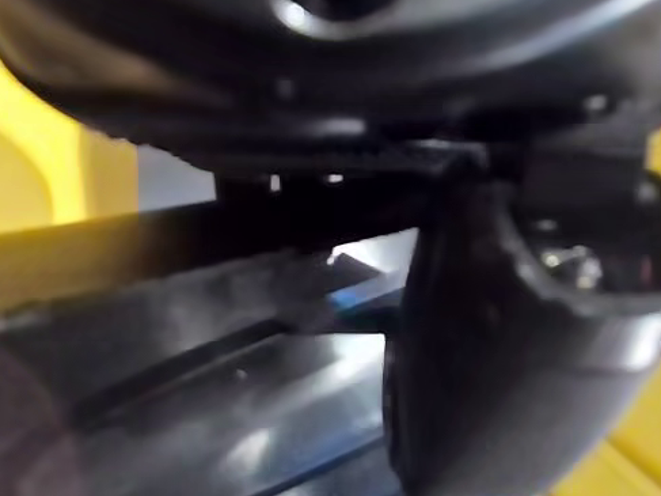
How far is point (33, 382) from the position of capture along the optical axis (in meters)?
0.061

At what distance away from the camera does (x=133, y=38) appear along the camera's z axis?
0.045m

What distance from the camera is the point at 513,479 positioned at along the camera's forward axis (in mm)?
61

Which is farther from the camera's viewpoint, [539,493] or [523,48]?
[539,493]

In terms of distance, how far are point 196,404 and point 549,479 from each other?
0.062 metres

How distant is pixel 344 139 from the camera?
0.053m

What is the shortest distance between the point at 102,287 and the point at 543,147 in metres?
0.063

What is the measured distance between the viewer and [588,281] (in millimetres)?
48

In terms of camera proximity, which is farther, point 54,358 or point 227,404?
point 227,404

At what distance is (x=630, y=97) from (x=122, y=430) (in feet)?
0.299

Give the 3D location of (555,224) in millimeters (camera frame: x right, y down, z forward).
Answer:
(28, -3, 50)

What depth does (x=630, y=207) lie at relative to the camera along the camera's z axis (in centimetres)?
4.9

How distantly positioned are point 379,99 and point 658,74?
31 mm

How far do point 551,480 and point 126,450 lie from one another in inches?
2.86

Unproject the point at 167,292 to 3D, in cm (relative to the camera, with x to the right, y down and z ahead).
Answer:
(-2.6, 0.7, 6.5)

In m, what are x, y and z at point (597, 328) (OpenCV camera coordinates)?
(0.029, 0.009, 0.044)

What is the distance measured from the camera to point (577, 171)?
49mm

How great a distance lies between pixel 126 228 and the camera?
0.242 feet

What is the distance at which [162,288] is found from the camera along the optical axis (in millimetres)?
64

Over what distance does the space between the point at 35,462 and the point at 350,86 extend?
0.251 ft

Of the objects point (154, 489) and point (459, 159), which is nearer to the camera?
point (459, 159)
